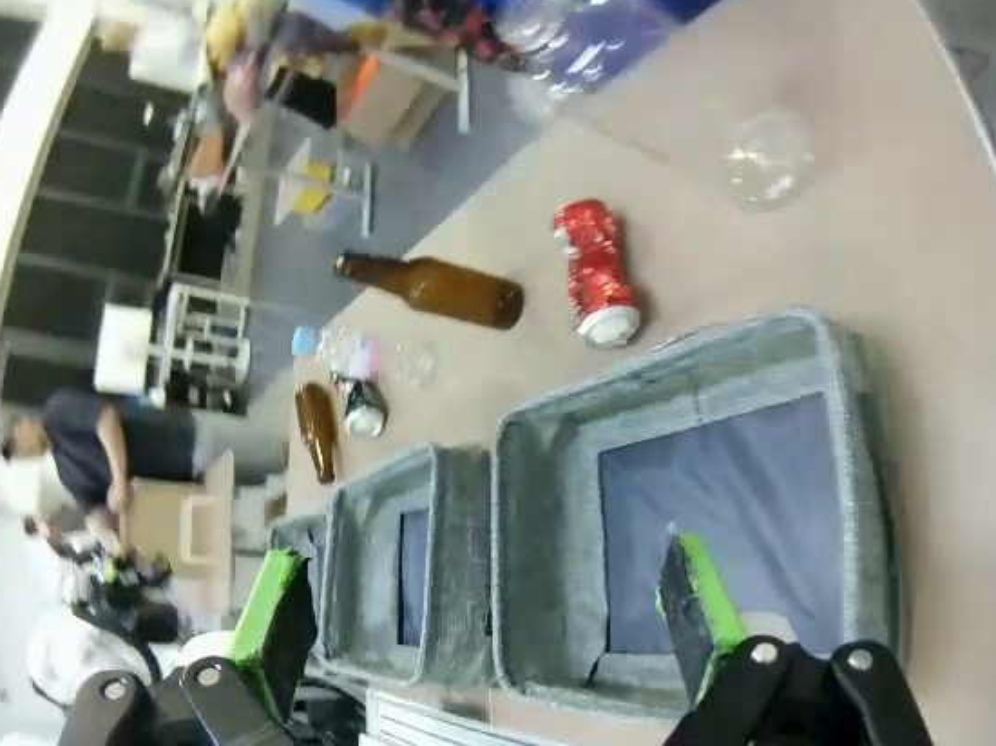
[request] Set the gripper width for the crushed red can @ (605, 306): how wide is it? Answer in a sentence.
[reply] The real width of the crushed red can @ (605, 306) is roughly 2 inches.
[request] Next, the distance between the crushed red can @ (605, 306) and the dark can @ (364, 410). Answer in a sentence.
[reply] The crushed red can @ (605, 306) and the dark can @ (364, 410) sit about 19 inches from each other.
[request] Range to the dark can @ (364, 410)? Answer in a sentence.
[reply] The distance between the lens and the dark can @ (364, 410) is 35 inches.
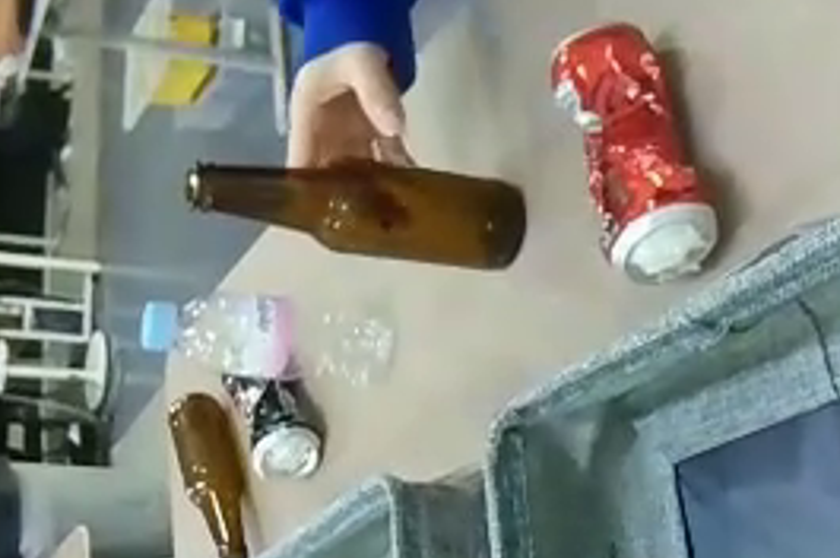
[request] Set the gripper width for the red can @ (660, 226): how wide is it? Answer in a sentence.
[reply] The real width of the red can @ (660, 226) is roughly 2 inches.
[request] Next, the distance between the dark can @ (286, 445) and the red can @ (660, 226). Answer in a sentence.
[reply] The dark can @ (286, 445) and the red can @ (660, 226) sit about 19 inches from each other.
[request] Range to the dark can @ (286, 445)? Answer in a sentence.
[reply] The distance between the lens and the dark can @ (286, 445) is 35 inches.
